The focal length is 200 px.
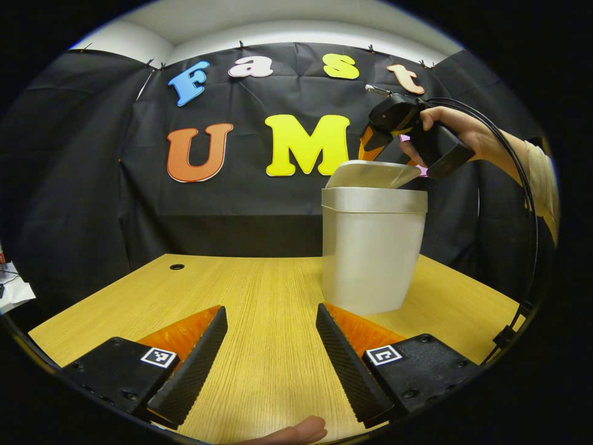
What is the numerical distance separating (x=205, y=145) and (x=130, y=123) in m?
0.464

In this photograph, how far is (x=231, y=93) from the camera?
0.656 meters

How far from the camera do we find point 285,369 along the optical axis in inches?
7.64

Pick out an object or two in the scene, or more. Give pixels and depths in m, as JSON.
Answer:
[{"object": "light wooden table", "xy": [257, 309], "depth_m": 0.351}]

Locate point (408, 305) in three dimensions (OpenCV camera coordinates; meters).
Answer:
(0.255, 0.202, 0.351)

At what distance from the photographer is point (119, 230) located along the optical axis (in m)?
0.597

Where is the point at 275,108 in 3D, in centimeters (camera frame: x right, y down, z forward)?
(-7.0, -54.1, 69.5)

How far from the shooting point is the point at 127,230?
24.77 inches

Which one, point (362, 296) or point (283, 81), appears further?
point (283, 81)

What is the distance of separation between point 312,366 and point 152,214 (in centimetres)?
81.3

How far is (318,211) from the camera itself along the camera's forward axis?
0.702 metres

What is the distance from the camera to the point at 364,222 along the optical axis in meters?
0.305

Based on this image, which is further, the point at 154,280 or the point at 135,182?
the point at 135,182

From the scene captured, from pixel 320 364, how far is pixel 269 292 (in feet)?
0.805

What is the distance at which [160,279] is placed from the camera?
42.5cm

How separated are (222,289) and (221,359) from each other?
0.769 ft

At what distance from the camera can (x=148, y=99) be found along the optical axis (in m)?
0.570

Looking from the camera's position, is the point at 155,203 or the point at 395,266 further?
the point at 155,203
